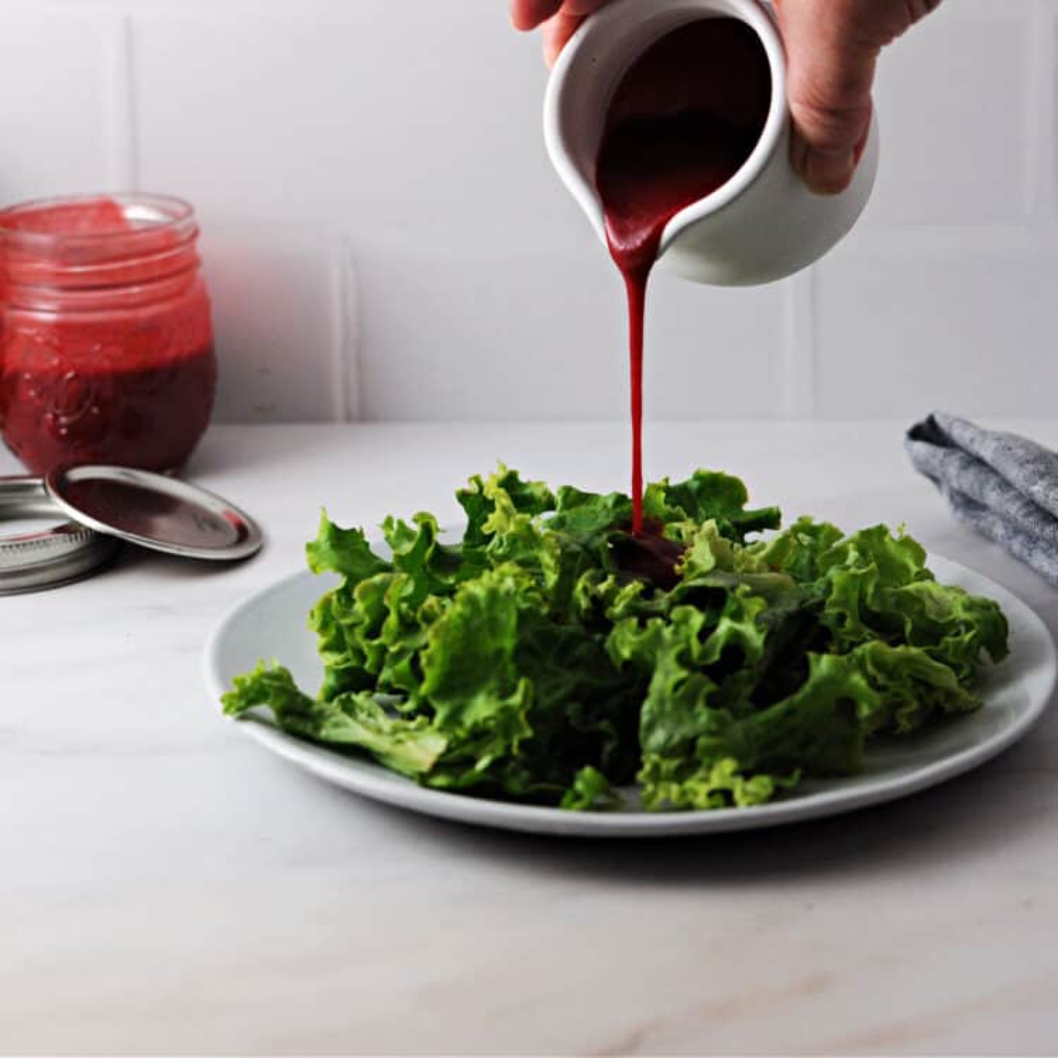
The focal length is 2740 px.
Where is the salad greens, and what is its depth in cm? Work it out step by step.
Pixel: (625, 646)
Opposite edges: (236, 680), (1003, 641)
Size in pixels = √((1003 − 236)² + (680 − 641)²) = 768 px
True size ≈ 23.0 cm
Distance = focal length × true size ÷ size in pixels = 2740 × 23.0 ÷ 768 = 82.1 cm
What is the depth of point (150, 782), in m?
0.841
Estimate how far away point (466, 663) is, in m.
0.800
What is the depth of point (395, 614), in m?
0.832
